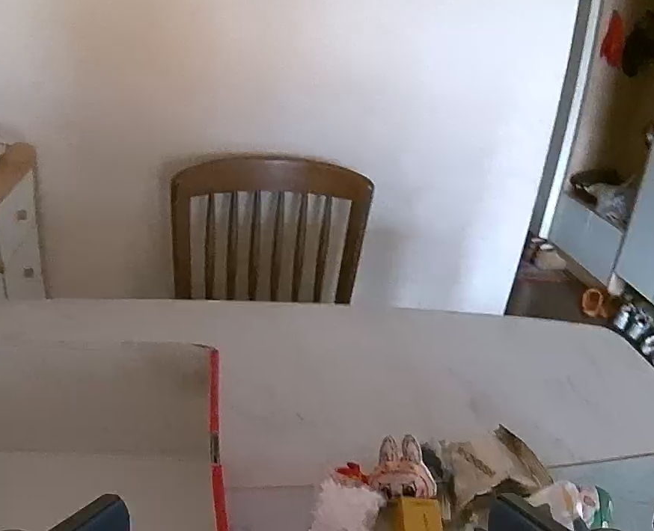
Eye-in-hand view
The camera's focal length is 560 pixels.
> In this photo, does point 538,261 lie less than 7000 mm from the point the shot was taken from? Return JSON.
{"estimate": true}
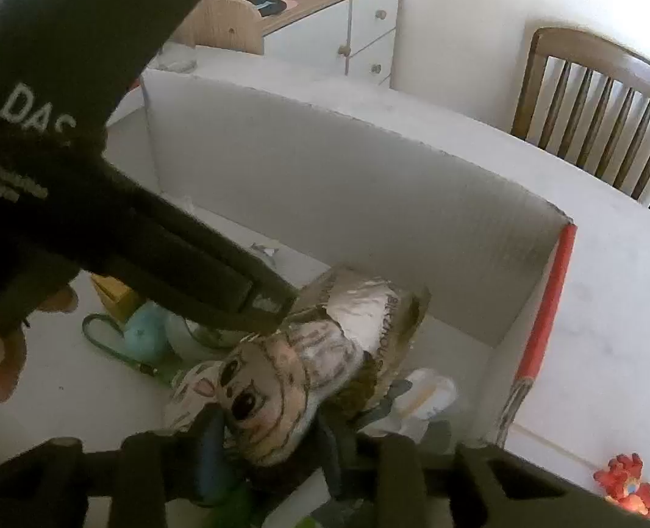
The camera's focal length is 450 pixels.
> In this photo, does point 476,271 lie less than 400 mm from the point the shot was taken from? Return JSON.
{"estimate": true}
